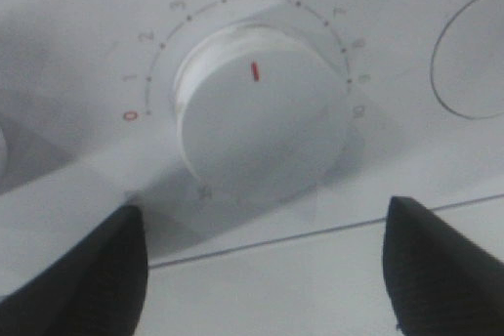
Prompt: Could you tell me whether the round button located at (261, 102) would fit into a gap 1cm wide?
Response: No

Prompt: Camera distance of the round button located at (261, 102)?
Response: 9.6cm

